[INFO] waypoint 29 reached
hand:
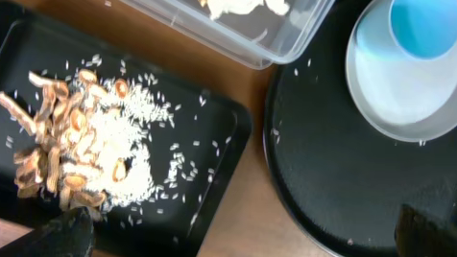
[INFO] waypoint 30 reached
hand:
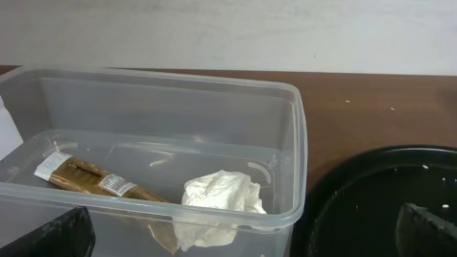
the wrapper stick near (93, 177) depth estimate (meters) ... 0.320
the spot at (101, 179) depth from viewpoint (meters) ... 0.317
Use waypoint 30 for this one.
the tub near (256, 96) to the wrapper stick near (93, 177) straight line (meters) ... 0.184
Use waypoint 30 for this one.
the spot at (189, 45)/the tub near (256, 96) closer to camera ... tub near (256, 96)
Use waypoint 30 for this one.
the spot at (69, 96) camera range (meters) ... 0.379
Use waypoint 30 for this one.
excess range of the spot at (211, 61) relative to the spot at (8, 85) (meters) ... 0.272
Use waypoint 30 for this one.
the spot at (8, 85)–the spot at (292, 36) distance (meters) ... 0.446
